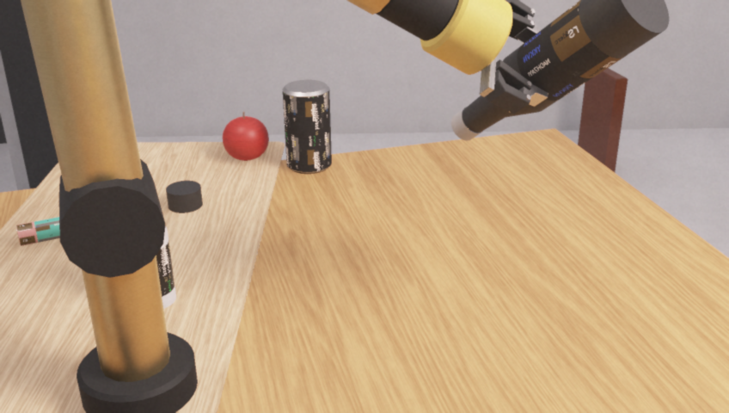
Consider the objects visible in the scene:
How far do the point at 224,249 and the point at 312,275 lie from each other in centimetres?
12.4

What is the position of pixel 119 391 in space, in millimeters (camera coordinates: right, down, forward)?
(-206, 156, 686)

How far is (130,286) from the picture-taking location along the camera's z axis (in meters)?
0.658

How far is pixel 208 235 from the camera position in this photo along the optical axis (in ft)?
3.291

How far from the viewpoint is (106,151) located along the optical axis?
1.983 feet

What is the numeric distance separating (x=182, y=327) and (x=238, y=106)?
2762 mm

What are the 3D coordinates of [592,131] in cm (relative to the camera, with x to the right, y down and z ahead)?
(88.2, -29.1, 314.3)

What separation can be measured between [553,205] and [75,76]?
678 millimetres

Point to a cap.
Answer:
[184,196]

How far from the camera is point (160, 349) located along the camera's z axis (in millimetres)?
703

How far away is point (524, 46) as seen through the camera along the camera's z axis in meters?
0.719

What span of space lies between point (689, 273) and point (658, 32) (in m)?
0.373

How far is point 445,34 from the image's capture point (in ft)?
2.189

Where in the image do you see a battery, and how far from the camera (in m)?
(38, 231), 0.977 m

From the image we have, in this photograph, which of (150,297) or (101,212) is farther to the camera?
(150,297)

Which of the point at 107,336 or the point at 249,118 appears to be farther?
the point at 249,118

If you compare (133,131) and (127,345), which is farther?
(127,345)

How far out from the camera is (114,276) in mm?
636

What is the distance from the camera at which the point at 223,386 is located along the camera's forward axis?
0.746 m
